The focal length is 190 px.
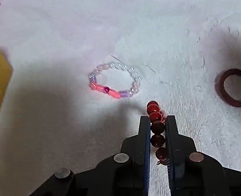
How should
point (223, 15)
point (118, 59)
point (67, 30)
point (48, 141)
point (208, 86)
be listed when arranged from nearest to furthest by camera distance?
point (48, 141)
point (208, 86)
point (118, 59)
point (67, 30)
point (223, 15)

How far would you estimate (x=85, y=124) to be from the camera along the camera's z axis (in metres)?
0.180

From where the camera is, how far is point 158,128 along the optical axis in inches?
4.61

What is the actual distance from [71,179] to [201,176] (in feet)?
0.170

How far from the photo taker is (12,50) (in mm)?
226

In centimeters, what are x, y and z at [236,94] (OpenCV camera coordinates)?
(13.4, -0.1, 19.0)

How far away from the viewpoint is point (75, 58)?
21.9 centimetres

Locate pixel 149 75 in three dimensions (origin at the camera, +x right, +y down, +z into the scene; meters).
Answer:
(0.033, -0.025, 0.208)

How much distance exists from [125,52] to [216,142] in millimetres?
145

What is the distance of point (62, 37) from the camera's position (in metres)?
0.238

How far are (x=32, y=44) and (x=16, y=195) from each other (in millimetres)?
187

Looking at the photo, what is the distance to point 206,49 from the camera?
0.738 feet

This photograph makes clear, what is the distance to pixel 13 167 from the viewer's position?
0.153 meters

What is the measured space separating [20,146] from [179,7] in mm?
297

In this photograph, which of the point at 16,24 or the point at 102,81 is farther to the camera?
the point at 16,24

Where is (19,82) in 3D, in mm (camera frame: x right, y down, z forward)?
(-120, -13, 199)

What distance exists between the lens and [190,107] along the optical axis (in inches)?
7.38

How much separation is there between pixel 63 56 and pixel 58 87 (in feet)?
0.140

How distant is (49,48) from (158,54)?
140 millimetres

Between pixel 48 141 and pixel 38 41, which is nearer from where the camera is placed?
pixel 48 141

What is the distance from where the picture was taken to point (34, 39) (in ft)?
0.777

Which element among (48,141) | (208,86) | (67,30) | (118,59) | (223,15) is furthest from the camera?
(223,15)
